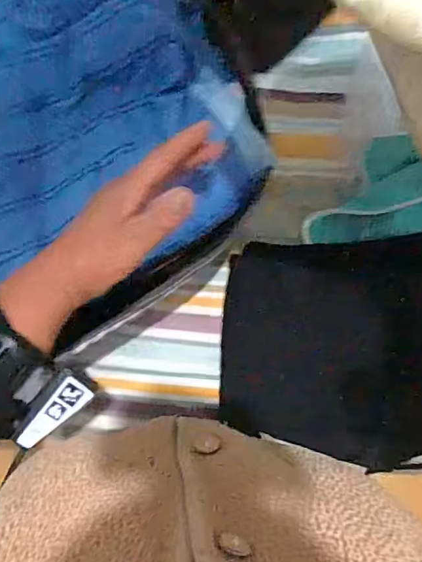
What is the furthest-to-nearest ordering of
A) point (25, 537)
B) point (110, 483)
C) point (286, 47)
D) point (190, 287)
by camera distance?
point (286, 47) → point (190, 287) → point (110, 483) → point (25, 537)

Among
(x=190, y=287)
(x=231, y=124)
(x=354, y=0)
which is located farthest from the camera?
(x=190, y=287)

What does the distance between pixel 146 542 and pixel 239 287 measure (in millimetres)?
460

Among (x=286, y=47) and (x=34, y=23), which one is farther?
(x=286, y=47)

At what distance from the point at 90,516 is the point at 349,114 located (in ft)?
1.88

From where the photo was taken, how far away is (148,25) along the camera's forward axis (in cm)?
51.5

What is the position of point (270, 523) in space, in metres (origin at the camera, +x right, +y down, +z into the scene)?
(0.031, 0.126, 0.256)

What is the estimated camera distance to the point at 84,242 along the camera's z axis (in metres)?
0.35

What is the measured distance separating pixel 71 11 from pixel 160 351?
1.208 feet

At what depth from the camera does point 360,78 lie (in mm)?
667

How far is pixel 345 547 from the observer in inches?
9.10

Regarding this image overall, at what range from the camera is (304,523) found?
0.811 ft

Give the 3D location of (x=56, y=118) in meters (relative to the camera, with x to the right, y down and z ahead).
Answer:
(-0.153, -0.155, 0.516)

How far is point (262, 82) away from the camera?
27.96 inches

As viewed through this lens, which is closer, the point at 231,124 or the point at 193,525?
the point at 193,525

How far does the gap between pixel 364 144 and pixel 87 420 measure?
47.8 cm

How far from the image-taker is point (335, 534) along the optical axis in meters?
0.24

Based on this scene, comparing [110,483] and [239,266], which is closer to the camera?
[110,483]

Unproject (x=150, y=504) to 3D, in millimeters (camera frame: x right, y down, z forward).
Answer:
(-32, 119, 258)

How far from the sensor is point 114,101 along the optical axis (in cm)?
52.2

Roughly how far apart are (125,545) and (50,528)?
0.04 m

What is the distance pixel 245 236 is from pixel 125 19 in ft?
0.90

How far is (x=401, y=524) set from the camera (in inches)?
10.97
